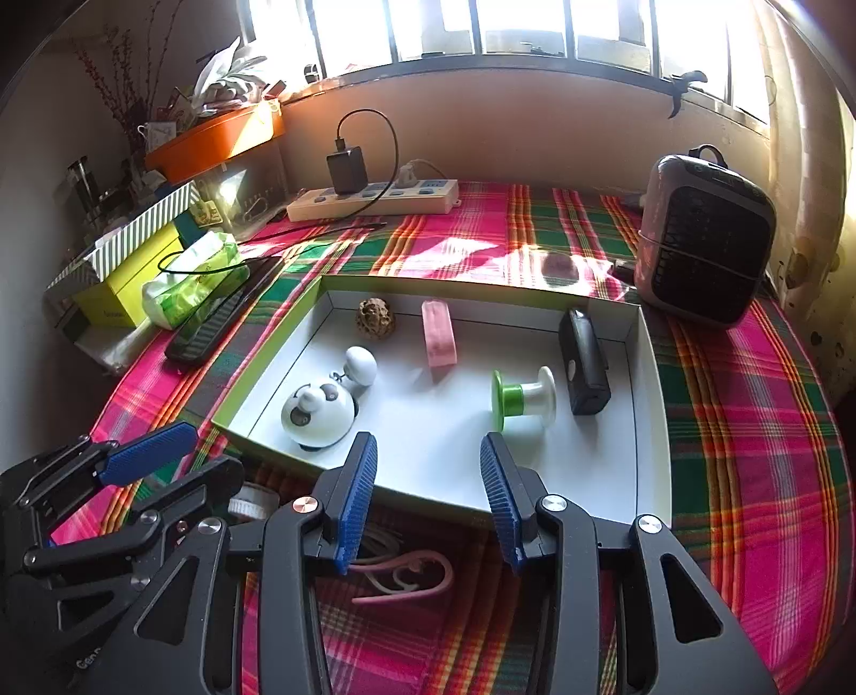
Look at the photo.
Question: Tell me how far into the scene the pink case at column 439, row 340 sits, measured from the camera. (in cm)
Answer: ~20.2 centimetres

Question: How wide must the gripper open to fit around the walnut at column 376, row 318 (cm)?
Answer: ~2.6 centimetres

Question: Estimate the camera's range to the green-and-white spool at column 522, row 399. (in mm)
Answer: ~163 millimetres

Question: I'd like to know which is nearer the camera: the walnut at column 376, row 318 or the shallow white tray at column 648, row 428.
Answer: the shallow white tray

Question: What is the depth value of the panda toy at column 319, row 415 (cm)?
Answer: ~17.7 centimetres

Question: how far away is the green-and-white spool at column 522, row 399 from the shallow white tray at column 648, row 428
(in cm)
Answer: ~7.5 centimetres

